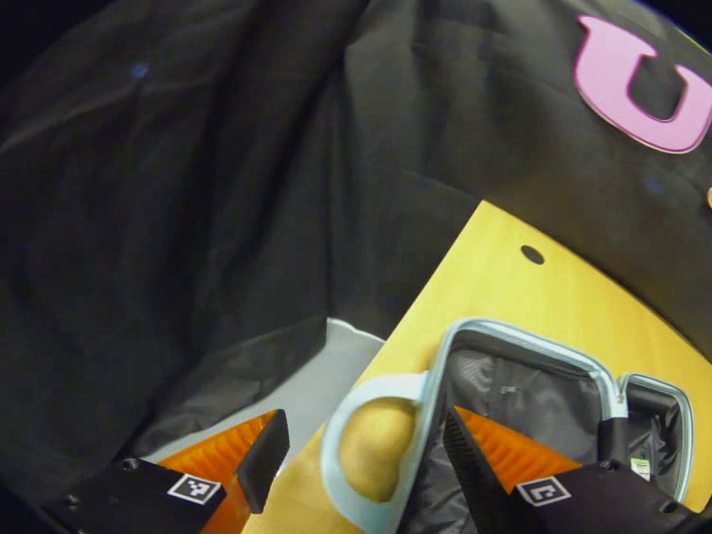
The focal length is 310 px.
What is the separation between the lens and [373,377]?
272 mm

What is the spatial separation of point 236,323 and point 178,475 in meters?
0.681

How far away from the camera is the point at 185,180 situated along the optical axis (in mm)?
375

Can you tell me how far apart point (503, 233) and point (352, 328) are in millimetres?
746

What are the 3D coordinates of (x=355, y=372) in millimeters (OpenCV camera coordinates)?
(-4, 414, 990)

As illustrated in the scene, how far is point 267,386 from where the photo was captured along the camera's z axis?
0.874m

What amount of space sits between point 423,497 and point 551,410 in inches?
6.35

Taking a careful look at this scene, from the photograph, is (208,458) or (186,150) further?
(186,150)

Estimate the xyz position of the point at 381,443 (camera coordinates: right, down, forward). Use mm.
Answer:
(19, 161, 205)

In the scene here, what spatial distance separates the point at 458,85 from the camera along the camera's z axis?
1.603 ft

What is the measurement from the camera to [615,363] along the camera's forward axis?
1.130ft

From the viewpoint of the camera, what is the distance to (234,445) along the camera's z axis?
3.41 inches

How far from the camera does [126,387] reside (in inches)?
17.34

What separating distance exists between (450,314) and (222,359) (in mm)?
611

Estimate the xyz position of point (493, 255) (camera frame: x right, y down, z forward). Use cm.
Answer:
(24.0, -2.7, 49.1)

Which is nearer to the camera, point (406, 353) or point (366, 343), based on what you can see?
point (406, 353)

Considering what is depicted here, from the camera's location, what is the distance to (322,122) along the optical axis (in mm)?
561

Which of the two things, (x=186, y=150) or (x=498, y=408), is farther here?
(x=186, y=150)

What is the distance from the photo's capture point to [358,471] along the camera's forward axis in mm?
182

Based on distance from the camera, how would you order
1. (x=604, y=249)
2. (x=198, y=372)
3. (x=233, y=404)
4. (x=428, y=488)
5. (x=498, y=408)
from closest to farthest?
1. (x=428, y=488)
2. (x=498, y=408)
3. (x=604, y=249)
4. (x=198, y=372)
5. (x=233, y=404)

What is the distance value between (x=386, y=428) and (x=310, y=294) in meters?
0.686

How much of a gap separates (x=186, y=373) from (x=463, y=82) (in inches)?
37.44

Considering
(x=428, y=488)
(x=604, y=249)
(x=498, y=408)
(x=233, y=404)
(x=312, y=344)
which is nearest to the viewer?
(x=428, y=488)
